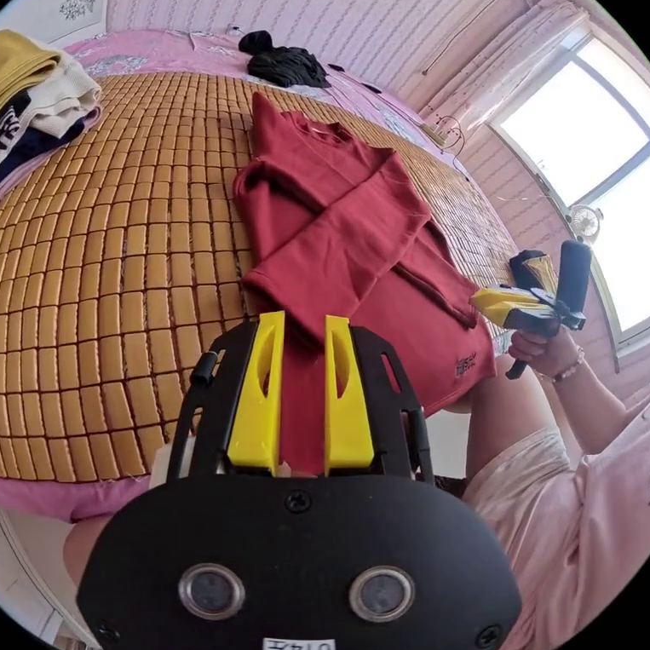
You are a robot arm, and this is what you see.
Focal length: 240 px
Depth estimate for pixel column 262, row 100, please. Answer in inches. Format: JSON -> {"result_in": 11.4}
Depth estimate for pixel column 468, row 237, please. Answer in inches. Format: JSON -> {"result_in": 24.3}
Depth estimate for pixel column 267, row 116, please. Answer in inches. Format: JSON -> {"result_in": 11.6}
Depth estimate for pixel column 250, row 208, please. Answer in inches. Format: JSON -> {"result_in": 9.8}
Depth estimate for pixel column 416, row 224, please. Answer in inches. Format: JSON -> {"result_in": 15.9}
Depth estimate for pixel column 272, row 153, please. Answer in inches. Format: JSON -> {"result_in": 11.3}
